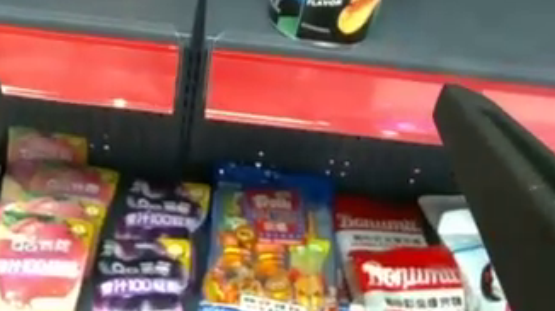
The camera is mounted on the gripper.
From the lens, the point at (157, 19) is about 316 millimetres away.
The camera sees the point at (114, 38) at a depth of 296 millimetres.
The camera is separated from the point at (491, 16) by 390 millimetres.
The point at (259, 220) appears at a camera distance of 706 millimetres.
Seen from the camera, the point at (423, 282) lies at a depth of 689 millimetres.
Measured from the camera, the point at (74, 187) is 701 millimetres away.
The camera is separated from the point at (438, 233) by 754 millimetres.
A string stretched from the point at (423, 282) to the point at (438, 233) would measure 89 millimetres.
